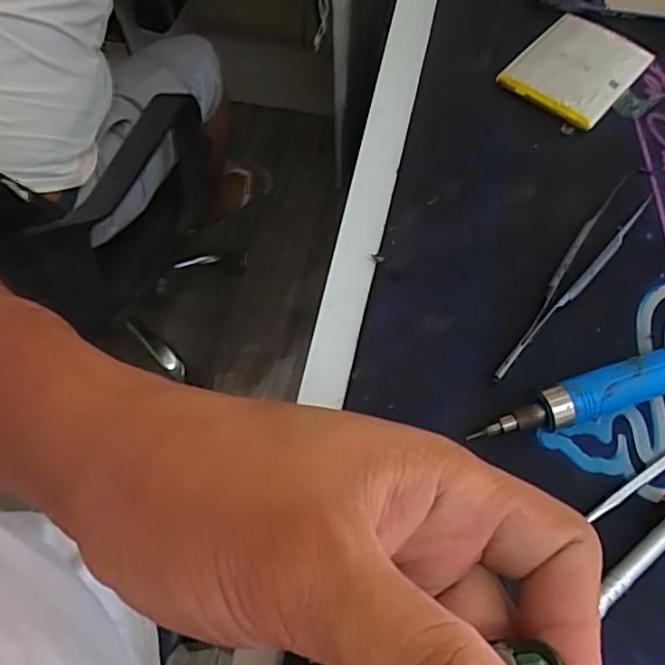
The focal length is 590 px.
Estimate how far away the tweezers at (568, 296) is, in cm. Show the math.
Opposite edges: (650, 195), (495, 381)
Actual size across the view ≈ 11.4 cm
Apparent size = √((650 − 495)² + (381 − 195)²) = 242 px
Distance = focal length × actual size ÷ apparent size = 590 × 11.4 ÷ 242 = 27.8 cm
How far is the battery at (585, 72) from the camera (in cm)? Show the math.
Opposite edges: (496, 81), (654, 55)
Actual size across the view ≈ 9.4 cm
Apparent size = √((654 − 496)² + (81 − 55)²) = 160 px
Distance = focal length × actual size ÷ apparent size = 590 × 9.4 ÷ 160 = 34.7 cm
